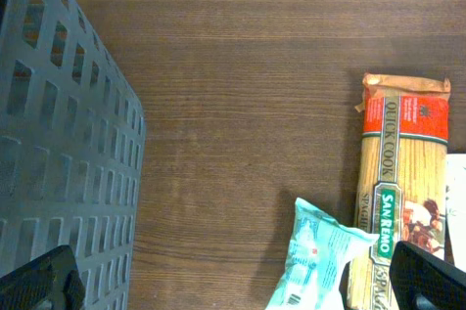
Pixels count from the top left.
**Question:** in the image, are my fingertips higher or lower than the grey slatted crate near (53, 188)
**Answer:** lower

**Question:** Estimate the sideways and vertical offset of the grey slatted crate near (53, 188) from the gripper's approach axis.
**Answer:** 10.4 cm to the left / 2.8 cm down

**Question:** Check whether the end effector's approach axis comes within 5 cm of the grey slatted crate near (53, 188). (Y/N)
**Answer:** N

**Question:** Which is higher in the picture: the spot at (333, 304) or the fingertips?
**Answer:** the fingertips

